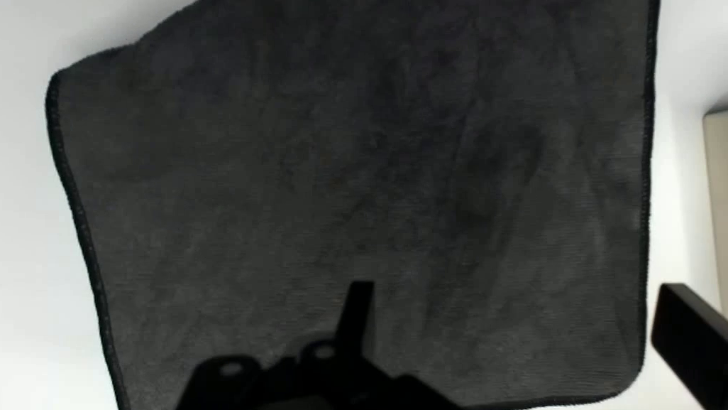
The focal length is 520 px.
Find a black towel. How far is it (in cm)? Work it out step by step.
Position in the image: (382, 197)
Edge pixels: (75, 223), (648, 170)
Size in the image = √((648 - 75)² + (223 - 170)²) = 575 px
Physical size ≈ 31.9 cm
Depth = focal length × physical size / size in the image = 520 × 31.9 / 575 = 28.8 cm
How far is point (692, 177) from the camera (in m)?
0.31
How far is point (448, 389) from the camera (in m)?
0.32
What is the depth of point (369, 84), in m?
0.28
